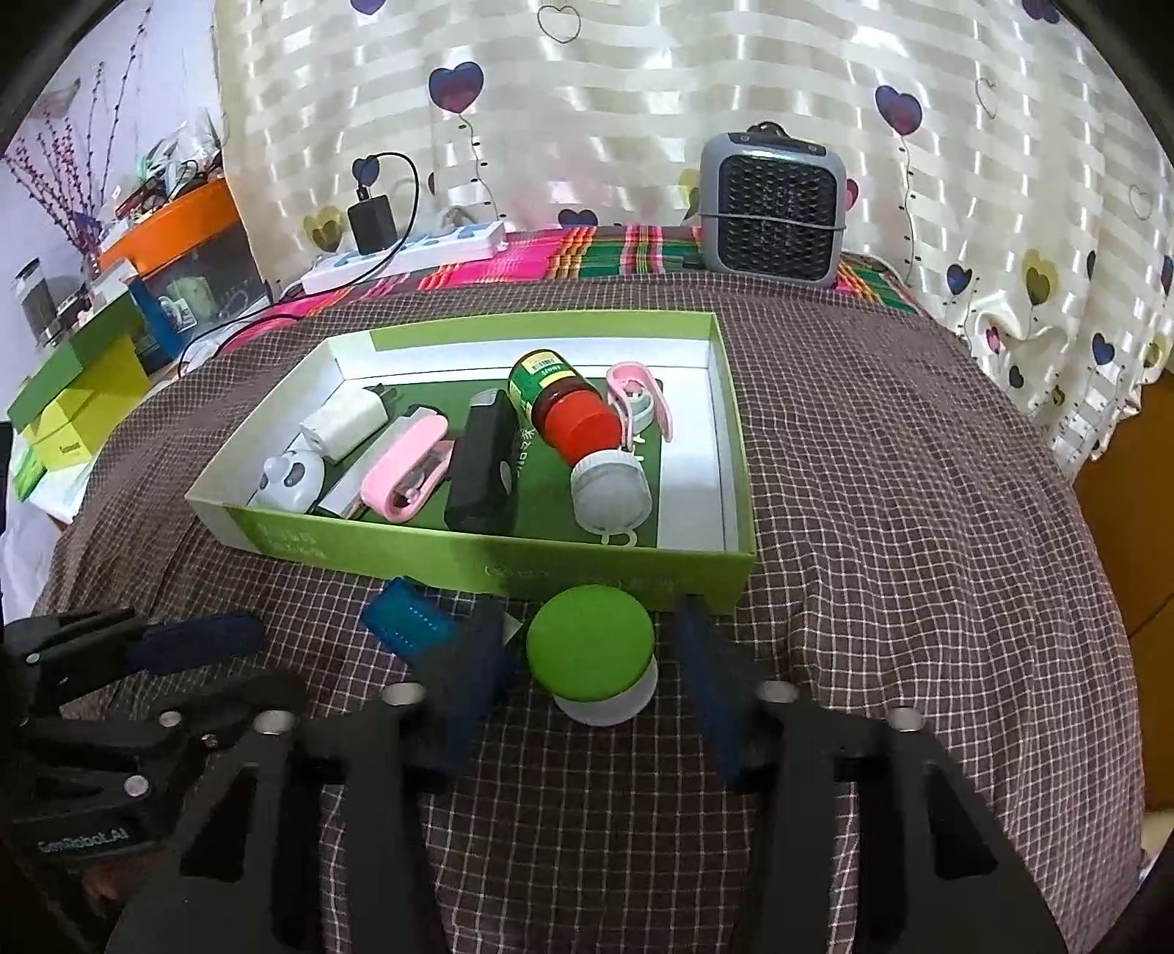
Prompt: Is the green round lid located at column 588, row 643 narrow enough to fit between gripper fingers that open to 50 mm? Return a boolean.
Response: true

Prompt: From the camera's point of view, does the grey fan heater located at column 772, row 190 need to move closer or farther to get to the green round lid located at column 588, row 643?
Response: closer

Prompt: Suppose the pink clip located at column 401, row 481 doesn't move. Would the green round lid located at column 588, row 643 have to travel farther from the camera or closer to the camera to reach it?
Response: farther

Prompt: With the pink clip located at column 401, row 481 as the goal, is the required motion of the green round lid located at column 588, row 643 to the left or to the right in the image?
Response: left

